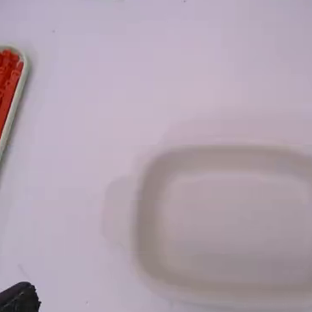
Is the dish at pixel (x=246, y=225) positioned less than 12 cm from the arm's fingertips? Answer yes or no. no
